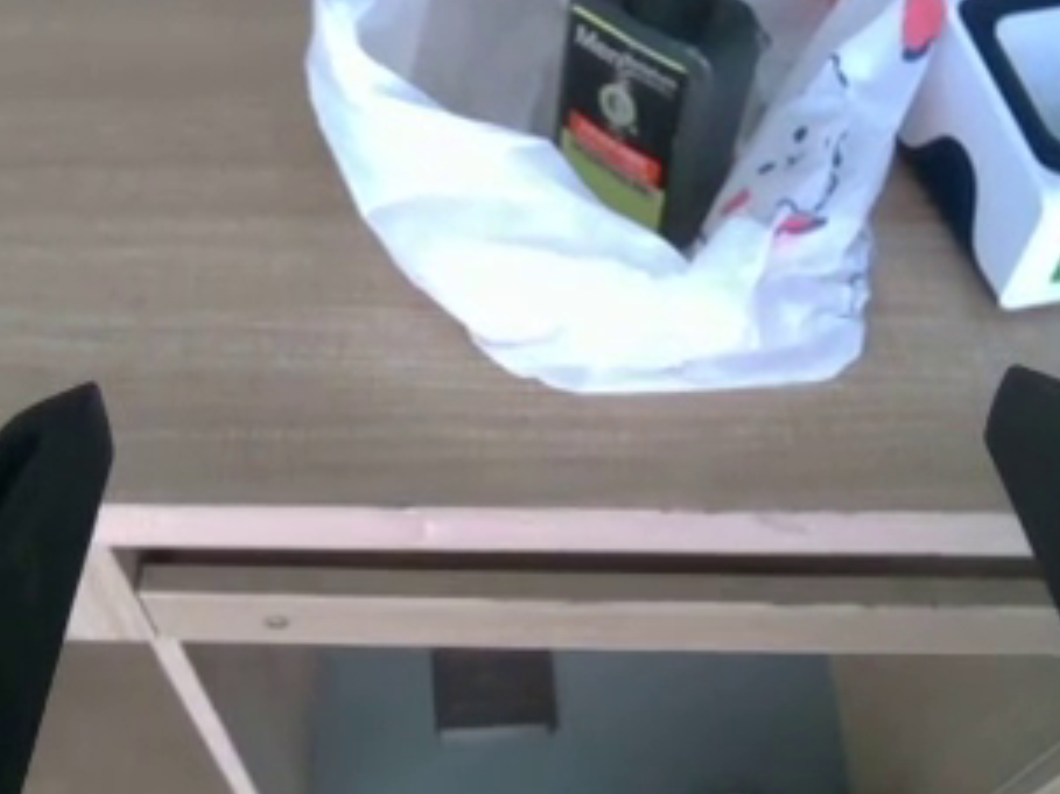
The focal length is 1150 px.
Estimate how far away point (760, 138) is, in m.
0.393
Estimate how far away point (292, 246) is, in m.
0.444
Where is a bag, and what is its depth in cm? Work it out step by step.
Position in the image: (474, 271)
Opposite edges: (313, 104), (911, 104)
Span in pixels = 911 − 313 = 598 px
Physical span ≈ 21.2 cm
Distance from the camera = focal length × physical span ÷ span in pixels = 1150 × 21.2 ÷ 598 = 40.8 cm
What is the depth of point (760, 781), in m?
1.024
